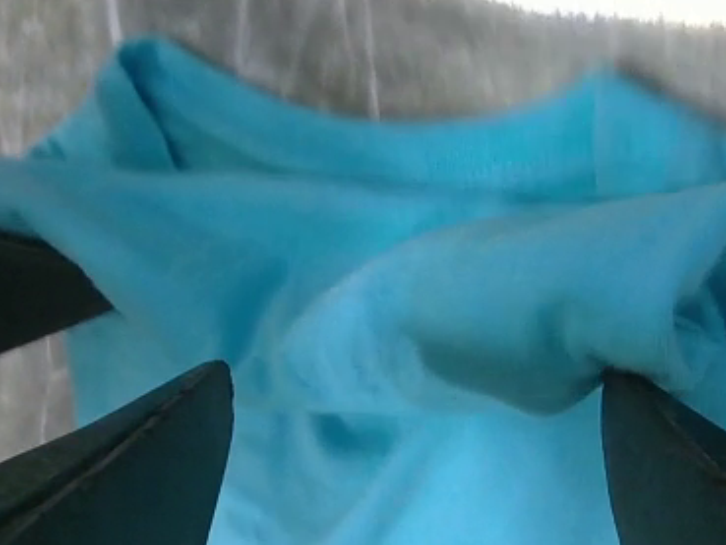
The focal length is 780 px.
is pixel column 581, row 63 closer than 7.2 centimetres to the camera No.
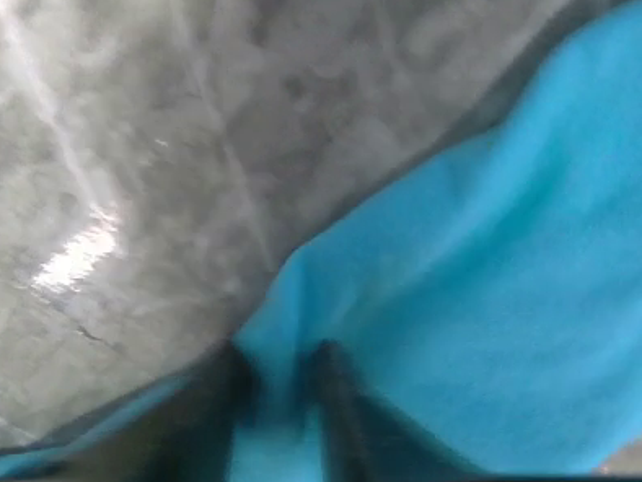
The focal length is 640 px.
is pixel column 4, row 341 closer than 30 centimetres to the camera Yes.
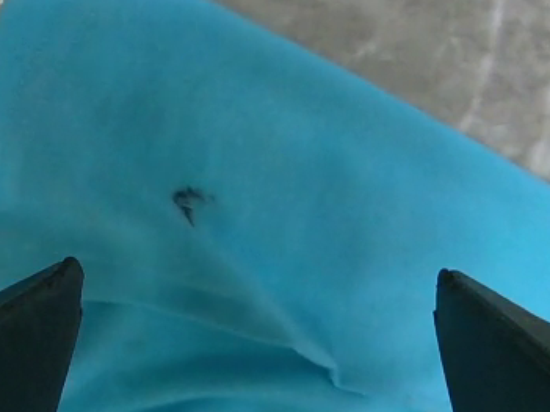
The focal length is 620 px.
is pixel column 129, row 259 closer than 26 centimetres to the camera Yes.
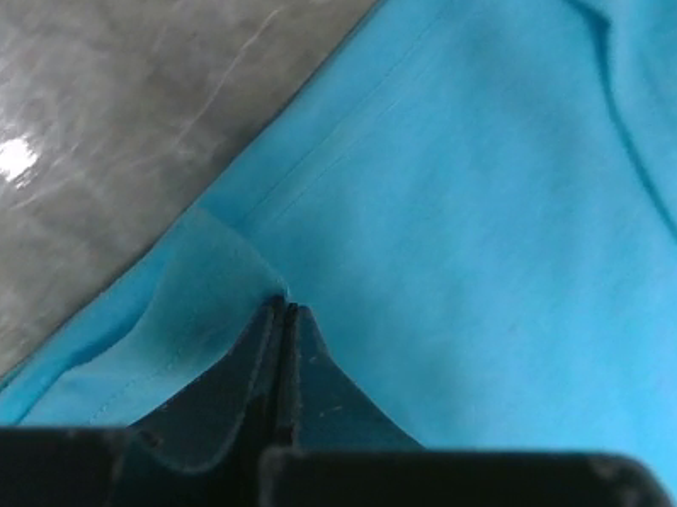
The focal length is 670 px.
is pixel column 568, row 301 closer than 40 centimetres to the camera Yes.
